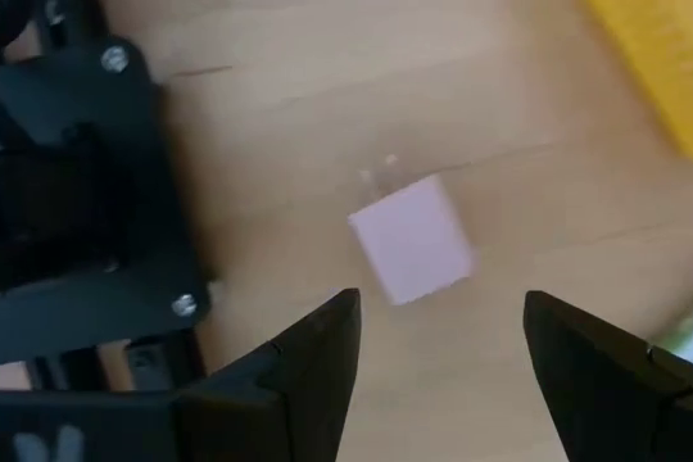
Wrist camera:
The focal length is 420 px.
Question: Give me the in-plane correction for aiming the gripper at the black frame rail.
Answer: left by 12.7 centimetres and up by 1.0 centimetres

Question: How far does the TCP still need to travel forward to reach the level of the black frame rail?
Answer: 4.3 centimetres

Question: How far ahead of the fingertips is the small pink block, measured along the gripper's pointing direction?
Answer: 6.4 centimetres

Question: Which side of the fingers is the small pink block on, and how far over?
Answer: left by 0.2 centimetres

